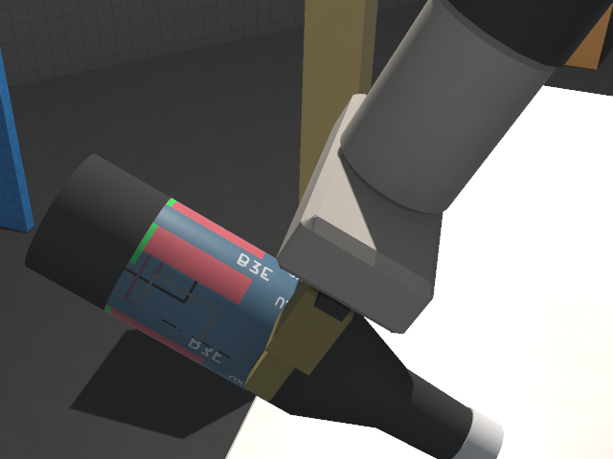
Query: Can you tell how far the bottle located at x=233, y=310 is from the camera, in metres?
Result: It's about 0.360 meters away.
Query: Looking at this photo, what's the depth of the surface at x=254, y=41, in metres?
Result: Around 3.177 meters.
Query: What's the camera depth reading for the surface at x=154, y=427, in metres?
Result: About 1.613 meters.
Query: Are the camera and the surface at x=123, y=65 separated by more than 1 meter?
Result: Yes
Query: Estimate the true distance between the bottle located at x=233, y=310 and the surface at x=485, y=375. In metres, please.
Result: That's roughly 0.414 meters.
Query: Depth estimate for the surface at x=285, y=346, please. In metres, please.
Result: Maybe 0.325 meters.
Query: Which of these is closer to the viewer: the surface at x=485, y=375 or the surface at x=15, y=206?
Result: It's the surface at x=485, y=375.
Query: Can you tell how far the surface at x=407, y=295 is from the camera, in metres?
Result: Approximately 0.291 meters.
